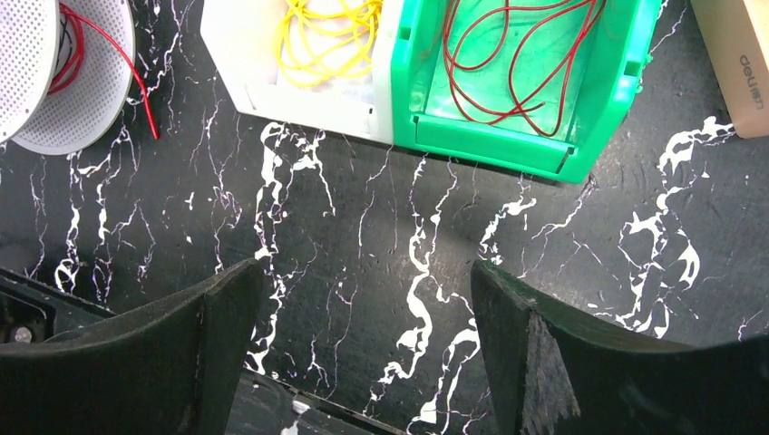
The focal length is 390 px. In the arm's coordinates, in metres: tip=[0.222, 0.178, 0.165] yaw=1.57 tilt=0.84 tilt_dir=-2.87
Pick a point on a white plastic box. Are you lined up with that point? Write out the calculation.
White plastic box: pixel (241, 22)
Where the gripper would land if it went straight down: (428, 230)
Gap right in the picture ≈ -0.113 m
Gap up in the picture ≈ 0.139 m
Picture right, in the arm's axes = (cos(yaw), sin(yaw)) = (cos(1.57), sin(1.57)) = (0.001, 1.000)
Picture up, in the arm's axes = (-sin(yaw), cos(yaw)) = (-1.000, 0.001)
Move = gap right * picture right + gap up * picture up = -0.113 * (0.001, 1.000) + 0.139 * (-1.000, 0.001) = (-0.139, -0.113) m
New position = tip + move = (0.222, 0.178) + (-0.139, -0.113) = (0.083, 0.065) m
Length of the move = sqrt((-0.139)^2 + (-0.113)^2) = 0.179 m
Lined up (within 0.02 m)? 0.179 >= 0.02, so no
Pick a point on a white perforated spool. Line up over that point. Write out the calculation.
White perforated spool: pixel (75, 115)
Where the gripper would land if it went straight down: (428, 230)
Gap right in the picture ≈ -0.328 m
Gap up in the picture ≈ 0.100 m
Picture right, in the arm's axes = (cos(yaw), sin(yaw)) = (cos(1.57), sin(1.57)) = (0.001, 1.000)
Picture up, in the arm's axes = (-sin(yaw), cos(yaw)) = (-1.000, 0.001)
Move = gap right * picture right + gap up * picture up = -0.328 * (0.001, 1.000) + 0.100 * (-1.000, 0.001) = (-0.100, -0.328) m
New position = tip + move = (0.222, 0.178) + (-0.100, -0.328) = (0.122, -0.150) m
Length of the move = sqrt((-0.100)^2 + (-0.328)^2) = 0.343 m
Already lined up (within 0.02 m)? 0.343 >= 0.02, so no
